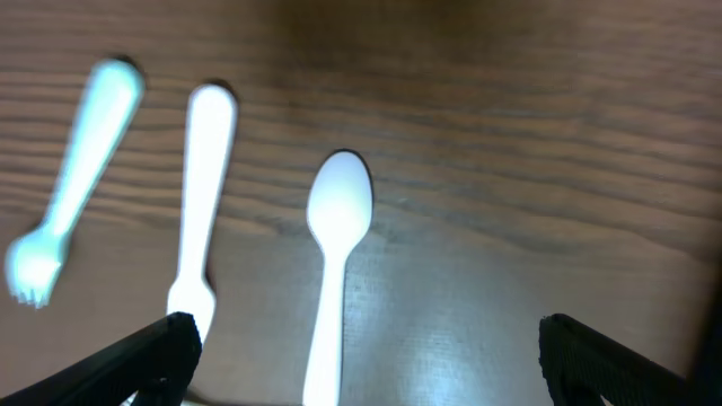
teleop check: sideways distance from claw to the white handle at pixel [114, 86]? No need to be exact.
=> Left by 0.13 m.
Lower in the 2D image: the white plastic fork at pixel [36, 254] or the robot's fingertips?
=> The robot's fingertips.
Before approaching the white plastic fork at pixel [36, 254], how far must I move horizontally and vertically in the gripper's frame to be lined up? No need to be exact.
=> Left by 0.19 m; down by 0.05 m.
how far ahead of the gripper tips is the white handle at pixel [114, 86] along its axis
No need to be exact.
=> 0.13 m.
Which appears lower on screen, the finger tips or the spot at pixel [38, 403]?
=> The spot at pixel [38, 403].
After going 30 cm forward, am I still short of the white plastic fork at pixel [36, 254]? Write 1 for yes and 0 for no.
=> 0
